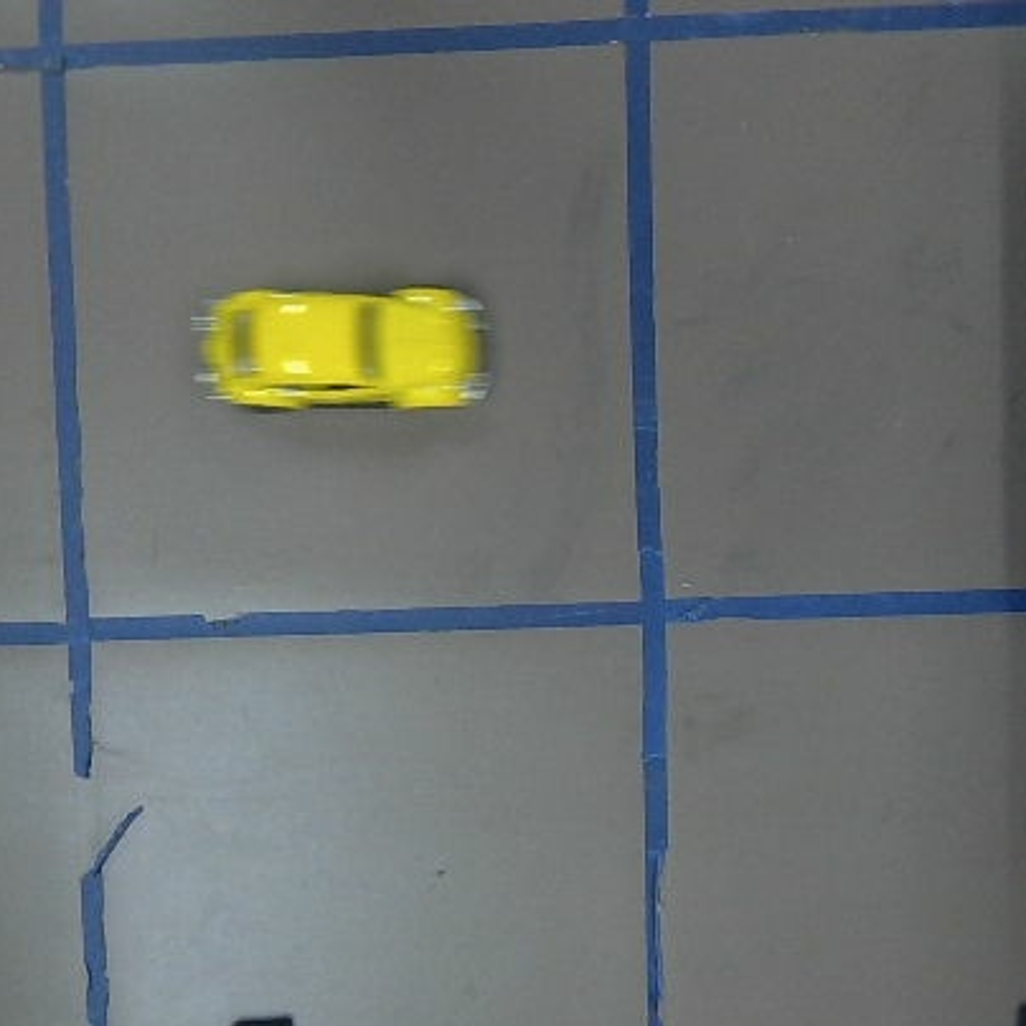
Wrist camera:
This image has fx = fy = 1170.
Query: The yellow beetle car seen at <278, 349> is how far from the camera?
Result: ~472 mm
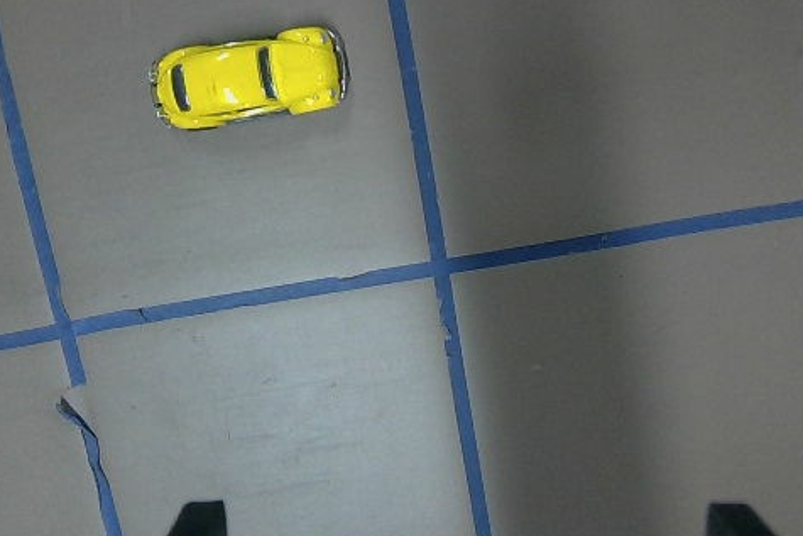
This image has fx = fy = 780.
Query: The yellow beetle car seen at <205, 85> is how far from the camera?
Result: ~443 mm
